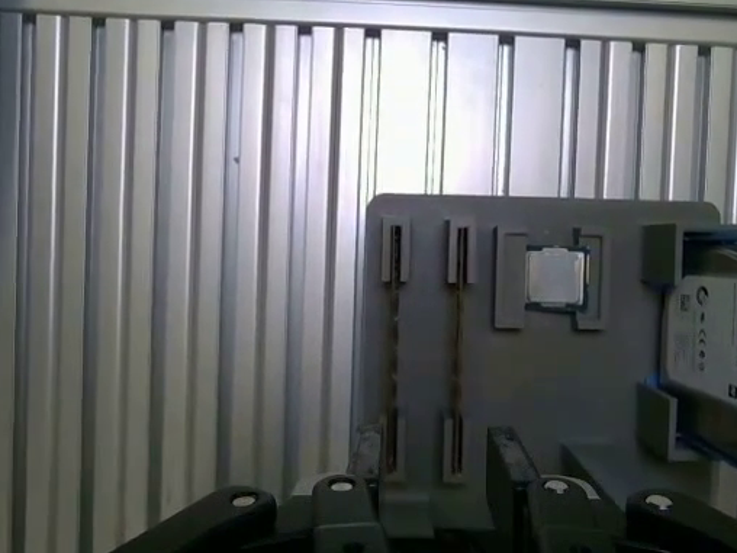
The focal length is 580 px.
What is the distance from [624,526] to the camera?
0.110m

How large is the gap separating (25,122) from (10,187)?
39 mm

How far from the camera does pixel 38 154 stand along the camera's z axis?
0.338 meters

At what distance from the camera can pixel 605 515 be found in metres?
0.110

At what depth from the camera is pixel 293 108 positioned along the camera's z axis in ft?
1.092

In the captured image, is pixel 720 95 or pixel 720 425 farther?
pixel 720 95

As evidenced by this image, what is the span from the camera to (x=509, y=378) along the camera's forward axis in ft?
1.078

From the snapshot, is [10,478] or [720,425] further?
[10,478]

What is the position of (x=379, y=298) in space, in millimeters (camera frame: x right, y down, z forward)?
(7, 12, 328)

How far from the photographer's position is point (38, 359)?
0.343m

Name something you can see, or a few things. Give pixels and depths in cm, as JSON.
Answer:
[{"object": "ram", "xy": [395, 347], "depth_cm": 32.8}, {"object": "pale grey moulded holder", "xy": [553, 391], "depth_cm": 32.8}, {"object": "ribbed aluminium bench", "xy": [150, 273], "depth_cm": 33.9}, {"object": "square silvery processor chip", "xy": [556, 276], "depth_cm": 31.7}]

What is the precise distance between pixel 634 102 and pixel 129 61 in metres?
0.296

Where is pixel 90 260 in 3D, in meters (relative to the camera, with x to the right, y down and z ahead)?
(-0.161, -0.009, 0.340)

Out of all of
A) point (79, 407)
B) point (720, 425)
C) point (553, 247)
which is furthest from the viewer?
point (79, 407)

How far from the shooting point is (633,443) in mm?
328

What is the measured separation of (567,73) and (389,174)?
0.121 meters

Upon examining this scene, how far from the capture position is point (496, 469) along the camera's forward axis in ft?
0.447

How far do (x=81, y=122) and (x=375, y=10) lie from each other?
182 millimetres
